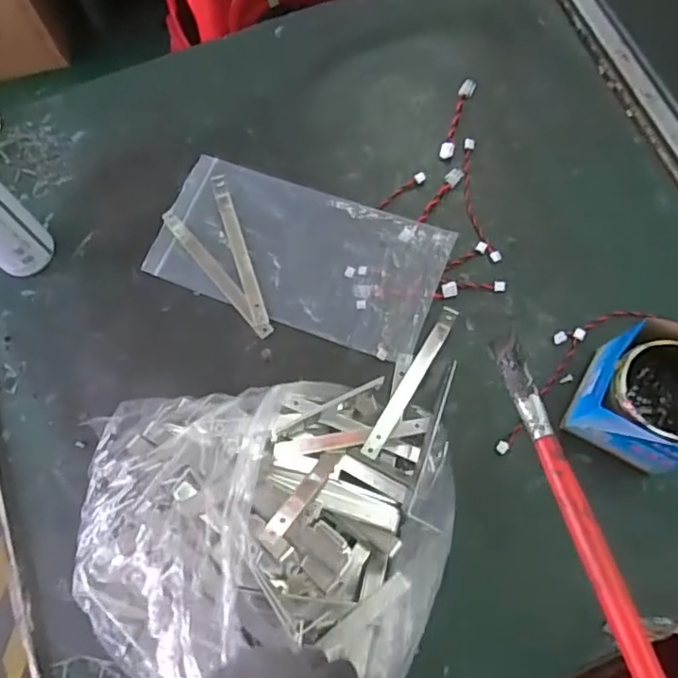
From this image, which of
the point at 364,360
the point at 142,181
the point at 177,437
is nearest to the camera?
the point at 177,437

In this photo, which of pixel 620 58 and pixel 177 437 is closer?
pixel 177 437

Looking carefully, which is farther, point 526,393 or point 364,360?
point 364,360

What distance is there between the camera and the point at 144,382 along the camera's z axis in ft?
2.058

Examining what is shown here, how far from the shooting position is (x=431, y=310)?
24.41 inches

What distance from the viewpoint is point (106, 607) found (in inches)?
18.39

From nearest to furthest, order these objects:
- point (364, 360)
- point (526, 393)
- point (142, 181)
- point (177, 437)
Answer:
1. point (526, 393)
2. point (177, 437)
3. point (364, 360)
4. point (142, 181)

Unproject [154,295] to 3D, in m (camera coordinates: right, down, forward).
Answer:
(-0.194, -0.046, 0.650)

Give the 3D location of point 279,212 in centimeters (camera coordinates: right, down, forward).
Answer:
(-6.6, -13.9, 67.9)

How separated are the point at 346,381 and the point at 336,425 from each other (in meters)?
0.057

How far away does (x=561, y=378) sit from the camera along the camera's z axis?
0.604 m

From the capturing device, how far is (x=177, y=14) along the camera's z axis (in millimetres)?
1486

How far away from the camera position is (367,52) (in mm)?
756

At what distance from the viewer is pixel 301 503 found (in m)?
0.495

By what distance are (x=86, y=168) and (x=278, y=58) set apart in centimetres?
26.4

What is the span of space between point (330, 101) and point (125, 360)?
1.258 feet

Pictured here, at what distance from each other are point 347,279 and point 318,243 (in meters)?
0.055

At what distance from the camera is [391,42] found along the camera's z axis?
30.00 inches

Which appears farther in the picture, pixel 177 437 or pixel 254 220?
pixel 254 220

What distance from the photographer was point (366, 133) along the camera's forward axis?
2.338 ft

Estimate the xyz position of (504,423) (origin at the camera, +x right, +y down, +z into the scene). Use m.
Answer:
(0.157, 0.080, 0.586)

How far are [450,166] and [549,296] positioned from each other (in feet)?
0.591

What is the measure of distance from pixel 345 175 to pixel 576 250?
0.865ft
